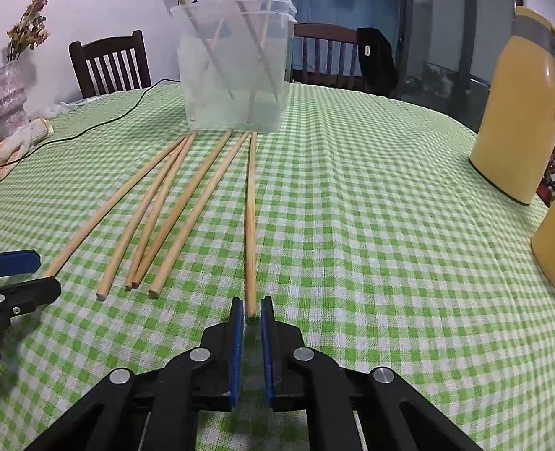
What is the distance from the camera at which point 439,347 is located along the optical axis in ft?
0.385

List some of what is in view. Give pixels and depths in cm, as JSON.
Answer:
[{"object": "tub", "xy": [233, 62], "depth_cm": 25.8}]

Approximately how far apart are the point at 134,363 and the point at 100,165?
9.91 inches

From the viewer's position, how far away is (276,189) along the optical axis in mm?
222

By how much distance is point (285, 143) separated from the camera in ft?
0.966

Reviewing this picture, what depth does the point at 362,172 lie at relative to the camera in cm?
25.4

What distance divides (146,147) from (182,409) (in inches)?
12.23

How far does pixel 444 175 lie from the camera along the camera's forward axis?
27.9 cm

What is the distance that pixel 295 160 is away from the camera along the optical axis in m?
0.263

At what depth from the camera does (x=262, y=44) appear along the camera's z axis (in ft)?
0.791

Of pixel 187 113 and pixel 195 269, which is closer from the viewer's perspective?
pixel 195 269

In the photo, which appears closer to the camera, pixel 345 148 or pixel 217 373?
pixel 217 373

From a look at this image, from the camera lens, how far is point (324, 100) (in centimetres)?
47.9

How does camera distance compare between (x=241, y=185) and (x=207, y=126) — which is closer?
(x=241, y=185)

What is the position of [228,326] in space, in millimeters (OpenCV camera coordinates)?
(-18, 38, 91)

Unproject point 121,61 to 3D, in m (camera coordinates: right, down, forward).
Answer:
(-0.614, -0.692, 0.761)

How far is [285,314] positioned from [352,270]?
5.3 centimetres

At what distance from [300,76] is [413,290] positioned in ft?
10.318
